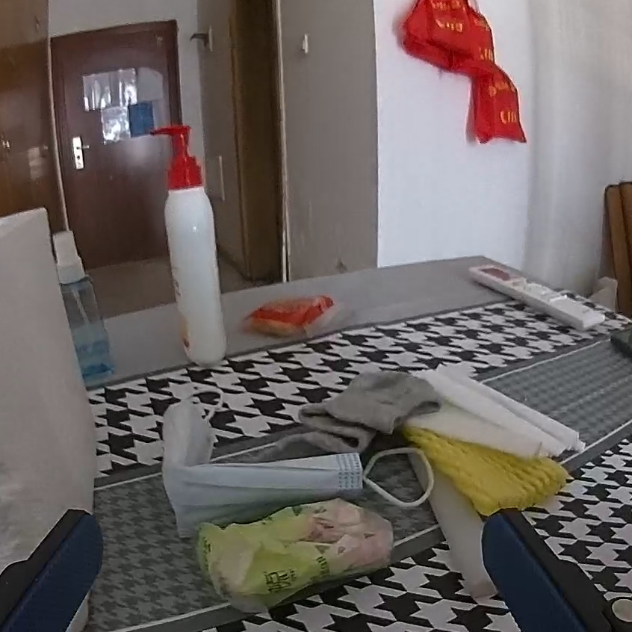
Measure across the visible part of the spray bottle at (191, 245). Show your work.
Physical span ≈ 3.7 cm
Edge pixels: (169, 248), (215, 242)
Span in the image = √((215 - 169)² + (248 - 242)²) = 46 px
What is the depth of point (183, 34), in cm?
288.2
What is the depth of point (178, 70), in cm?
302.6
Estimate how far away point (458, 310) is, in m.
0.48
